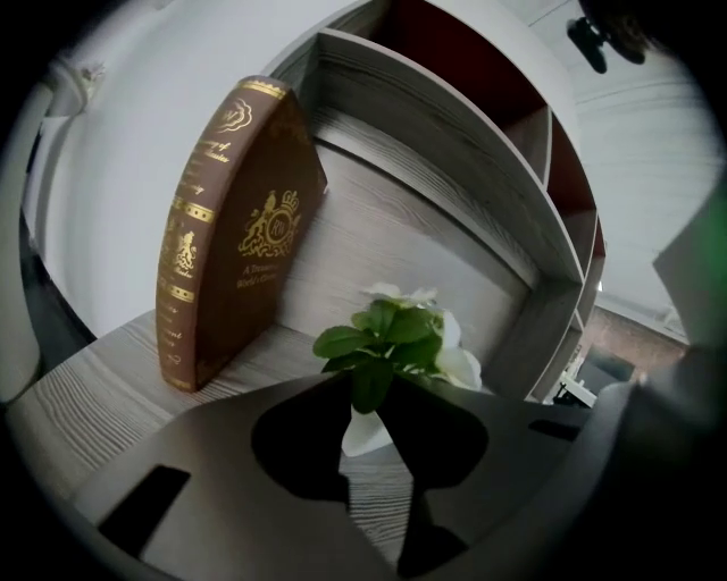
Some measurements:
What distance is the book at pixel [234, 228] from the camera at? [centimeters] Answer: Approximately 8.7cm.
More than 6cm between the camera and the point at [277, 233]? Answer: yes
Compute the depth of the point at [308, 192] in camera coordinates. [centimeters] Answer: 16.1cm from the camera.
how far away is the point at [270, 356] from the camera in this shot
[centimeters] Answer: Its depth is about 17.9cm.
